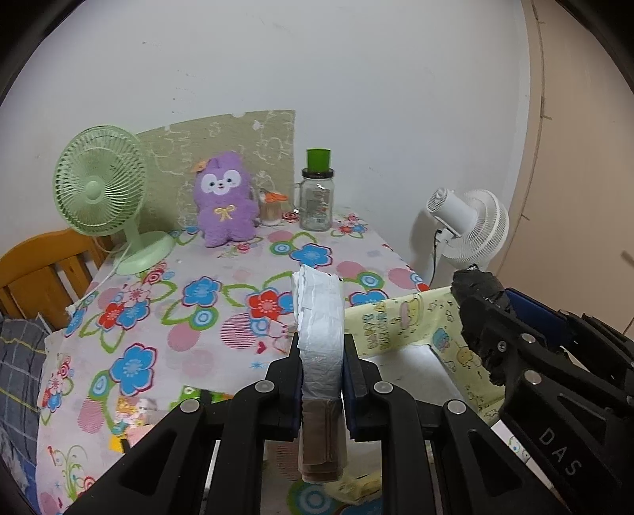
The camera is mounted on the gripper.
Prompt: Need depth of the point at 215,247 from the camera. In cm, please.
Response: ~50.1 cm

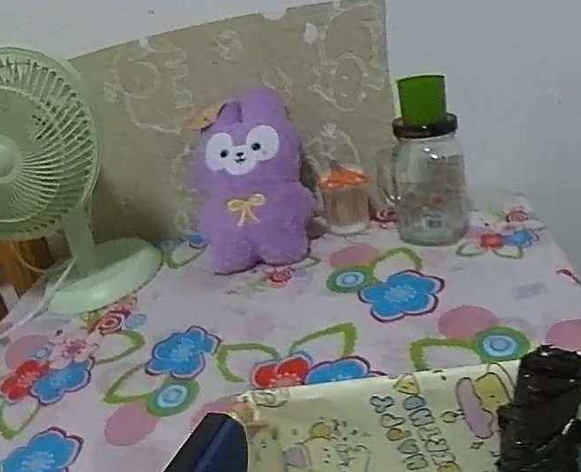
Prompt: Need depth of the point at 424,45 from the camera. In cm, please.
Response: ~65.6 cm

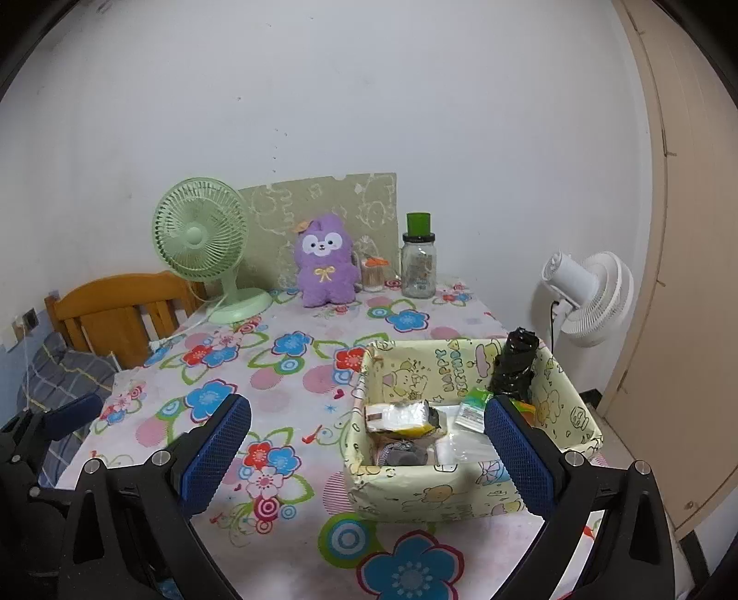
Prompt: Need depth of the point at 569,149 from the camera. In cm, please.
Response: ~58.8 cm

